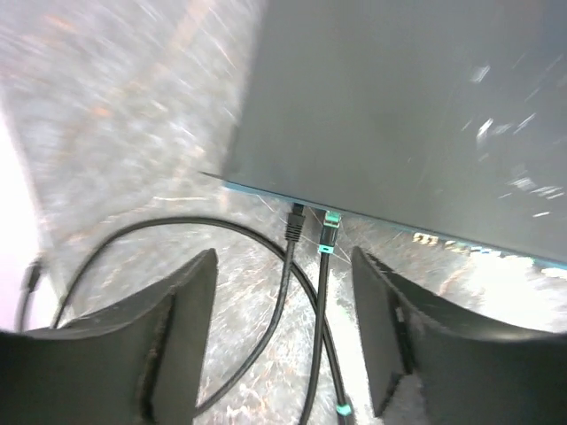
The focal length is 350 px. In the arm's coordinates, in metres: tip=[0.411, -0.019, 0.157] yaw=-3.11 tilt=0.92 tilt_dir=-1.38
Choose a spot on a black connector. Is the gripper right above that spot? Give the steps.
Black connector: at (293, 220)
Going straight down, the gripper lands at: (319, 241)
Error right in the image: about -0.019 m
Error up in the image: about 0.018 m
Image right, in the arm's axes = (cos(yaw), sin(yaw)) = (cos(-3.11), sin(-3.11)) = (-1.000, -0.032)
Image up, in the arm's axes = (-sin(yaw), cos(yaw)) = (0.032, -1.000)
Move = error right * image right + error up * image up = -0.019 * (-1.000, -0.032) + 0.018 * (0.032, -1.000) = (0.020, -0.017) m
Goal = tip + move = (0.411, -0.019) + (0.020, -0.017) = (0.431, -0.036) m
Length of the move = sqrt(0.020^2 + (-0.017)^2) = 0.026 m
Lined up (within 0.02 m)? 0.026 >= 0.02, so no
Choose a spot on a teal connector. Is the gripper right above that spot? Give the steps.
Teal connector: at (330, 228)
Going straight down, the gripper lands at: (319, 241)
Error right in the image: about 0.008 m
Error up in the image: about 0.011 m
Image right, in the arm's axes = (cos(yaw), sin(yaw)) = (cos(-3.11), sin(-3.11)) = (-1.000, -0.032)
Image up, in the arm's axes = (-sin(yaw), cos(yaw)) = (0.032, -1.000)
Move = error right * image right + error up * image up = 0.008 * (-1.000, -0.032) + 0.011 * (0.032, -1.000) = (-0.008, -0.011) m
Goal = tip + move = (0.411, -0.019) + (-0.008, -0.011) = (0.403, -0.030) m
Length of the move = sqrt((-0.008)^2 + (-0.011)^2) = 0.014 m
Lined up (within 0.02 m)? 0.014 < 0.02, so yes
